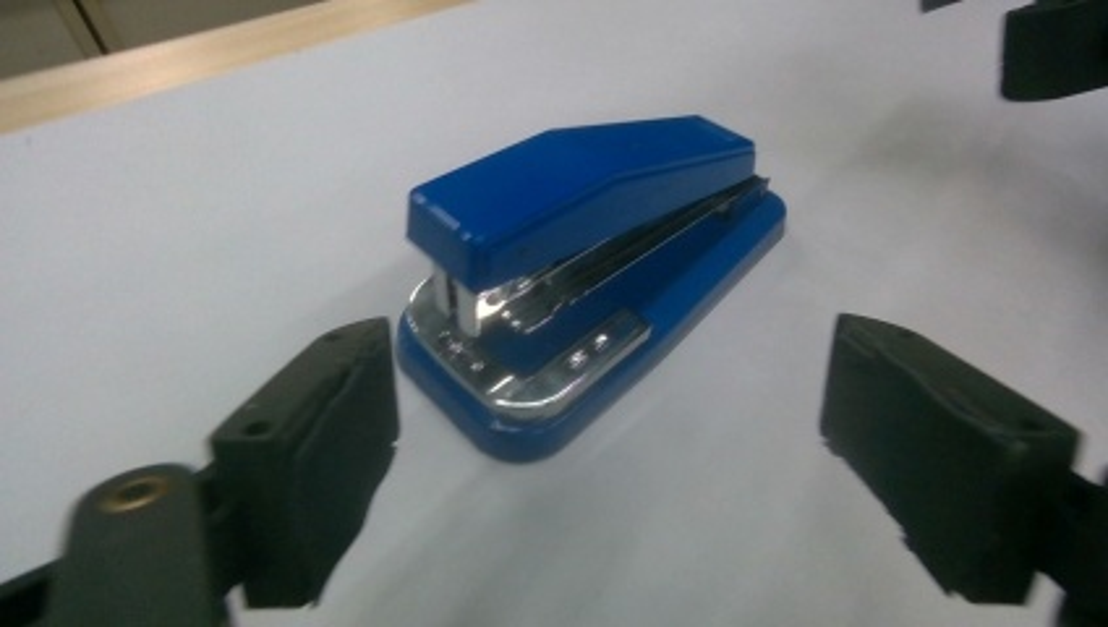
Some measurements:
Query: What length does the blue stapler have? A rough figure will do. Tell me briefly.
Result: 11cm or so.
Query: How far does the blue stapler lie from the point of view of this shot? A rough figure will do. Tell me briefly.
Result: Around 13cm.
